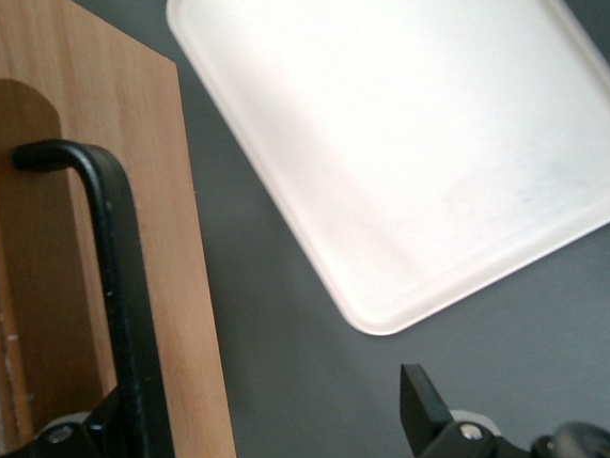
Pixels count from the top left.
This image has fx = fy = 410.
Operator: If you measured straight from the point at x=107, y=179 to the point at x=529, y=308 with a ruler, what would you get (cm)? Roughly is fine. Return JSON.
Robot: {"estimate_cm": 34}
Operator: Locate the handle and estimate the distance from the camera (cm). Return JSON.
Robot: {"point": [126, 296], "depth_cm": 12}
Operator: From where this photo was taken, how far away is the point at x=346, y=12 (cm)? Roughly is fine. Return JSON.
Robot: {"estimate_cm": 36}
